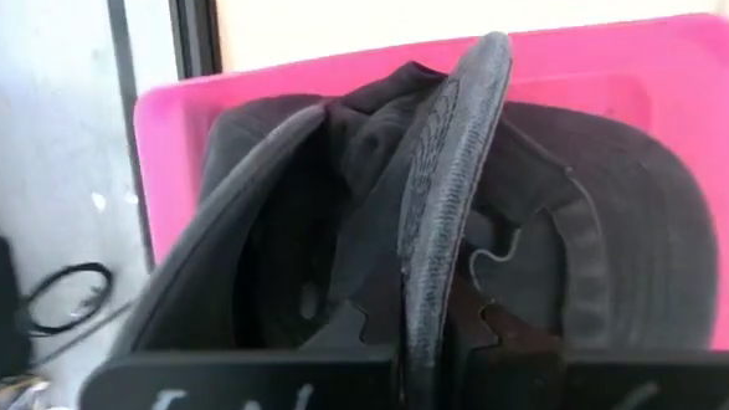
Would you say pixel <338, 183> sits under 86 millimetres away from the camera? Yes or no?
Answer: No
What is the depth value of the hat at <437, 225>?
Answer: 82 millimetres
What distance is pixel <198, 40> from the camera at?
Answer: 246 millimetres
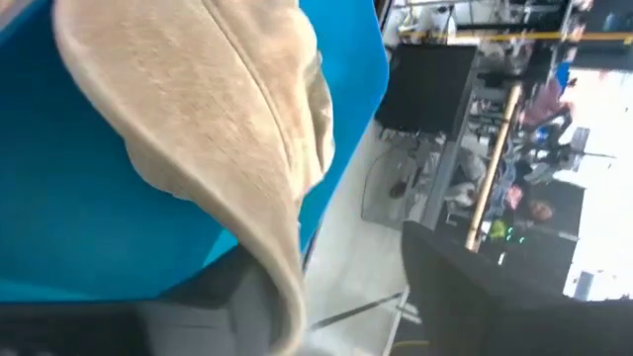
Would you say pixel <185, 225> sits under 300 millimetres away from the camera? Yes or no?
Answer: Yes
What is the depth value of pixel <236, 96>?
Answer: 100 millimetres
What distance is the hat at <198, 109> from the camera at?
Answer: 91 millimetres
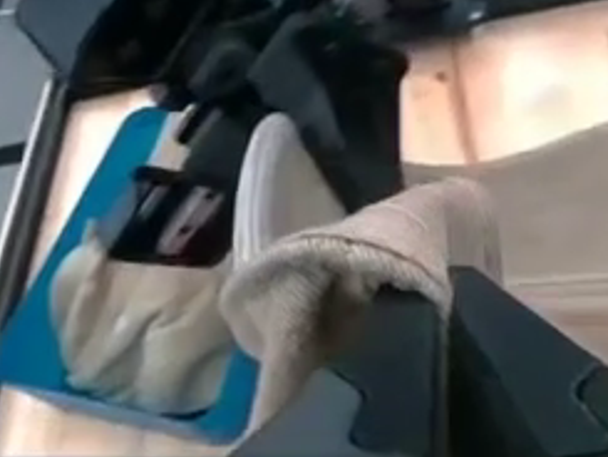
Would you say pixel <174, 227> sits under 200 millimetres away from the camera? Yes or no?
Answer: No
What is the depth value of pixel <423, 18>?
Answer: 752 millimetres
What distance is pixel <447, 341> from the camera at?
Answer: 90 millimetres
